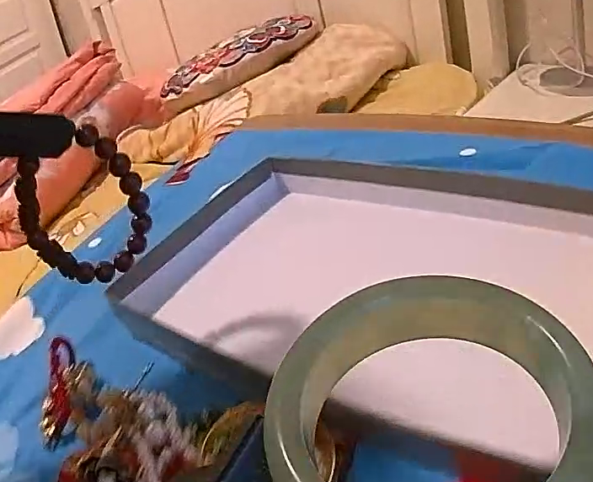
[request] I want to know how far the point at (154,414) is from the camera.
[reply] 9.9 in
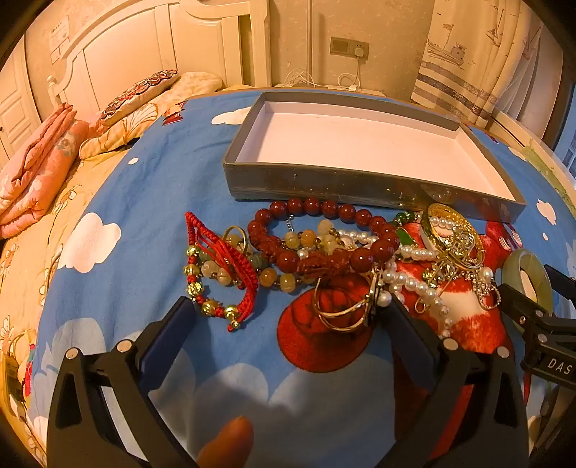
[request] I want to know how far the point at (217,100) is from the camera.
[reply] 11.7 in
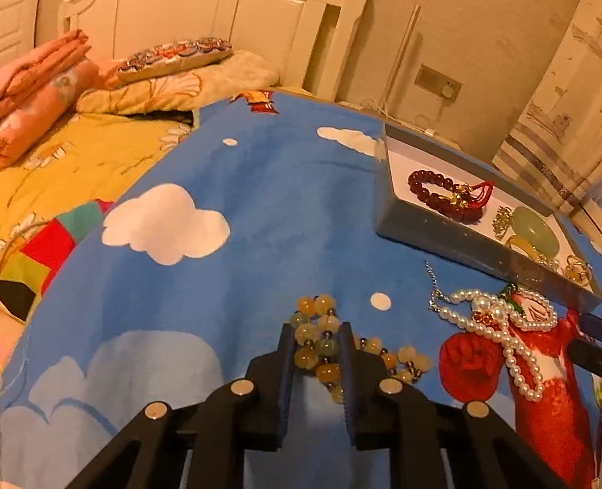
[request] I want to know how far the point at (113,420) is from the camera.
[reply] 3.1 in
